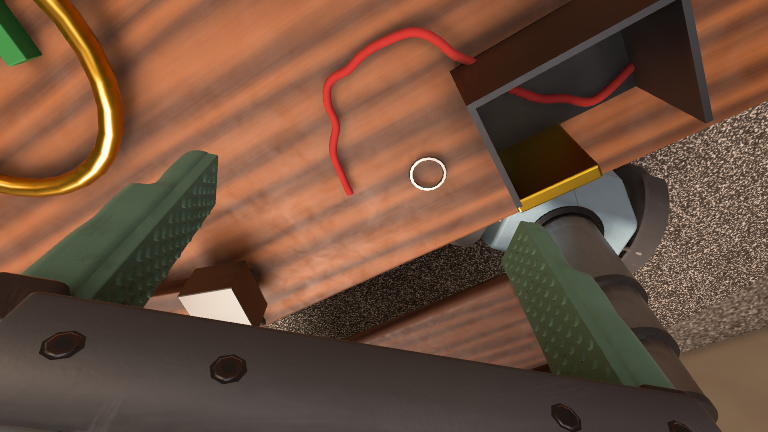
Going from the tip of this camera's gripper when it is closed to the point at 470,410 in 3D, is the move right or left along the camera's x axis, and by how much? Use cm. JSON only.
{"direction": "right", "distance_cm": 1.7}

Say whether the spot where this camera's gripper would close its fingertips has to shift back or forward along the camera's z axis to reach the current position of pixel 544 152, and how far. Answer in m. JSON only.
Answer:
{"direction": "forward", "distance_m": 0.303}

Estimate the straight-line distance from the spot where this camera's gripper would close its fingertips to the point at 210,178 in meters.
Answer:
0.056

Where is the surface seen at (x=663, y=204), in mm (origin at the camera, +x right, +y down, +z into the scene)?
(742, -31, 1097)

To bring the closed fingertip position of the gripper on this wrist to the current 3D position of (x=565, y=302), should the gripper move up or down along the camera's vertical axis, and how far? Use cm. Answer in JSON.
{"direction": "down", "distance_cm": 2.6}

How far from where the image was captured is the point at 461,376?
6.5cm

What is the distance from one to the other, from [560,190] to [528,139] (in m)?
0.112

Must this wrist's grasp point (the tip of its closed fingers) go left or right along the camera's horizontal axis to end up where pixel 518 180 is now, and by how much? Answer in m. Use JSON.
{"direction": "right", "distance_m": 0.148}

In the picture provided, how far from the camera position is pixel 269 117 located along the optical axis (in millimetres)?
502

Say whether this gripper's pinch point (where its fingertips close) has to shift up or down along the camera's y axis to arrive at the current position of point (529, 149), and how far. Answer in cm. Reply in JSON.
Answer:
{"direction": "up", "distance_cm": 7.5}

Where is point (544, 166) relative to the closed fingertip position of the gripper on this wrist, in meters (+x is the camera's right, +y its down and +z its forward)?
(0.174, -0.051, 0.283)

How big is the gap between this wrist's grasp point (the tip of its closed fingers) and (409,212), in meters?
0.419

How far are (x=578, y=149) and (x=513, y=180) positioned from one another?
7.1 cm

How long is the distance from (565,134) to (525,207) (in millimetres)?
111

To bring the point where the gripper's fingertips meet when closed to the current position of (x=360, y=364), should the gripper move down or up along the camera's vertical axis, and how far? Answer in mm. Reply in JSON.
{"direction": "down", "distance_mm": 24}

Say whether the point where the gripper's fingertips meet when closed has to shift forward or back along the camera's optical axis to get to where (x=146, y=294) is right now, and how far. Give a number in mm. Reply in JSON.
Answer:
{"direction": "back", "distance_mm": 52}

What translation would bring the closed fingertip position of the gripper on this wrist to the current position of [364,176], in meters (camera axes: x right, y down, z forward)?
(-0.021, -0.050, 0.389)

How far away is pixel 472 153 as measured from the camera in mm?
521

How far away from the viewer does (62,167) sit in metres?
0.545

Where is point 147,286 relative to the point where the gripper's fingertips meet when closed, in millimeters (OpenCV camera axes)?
(-54, 19, -51)
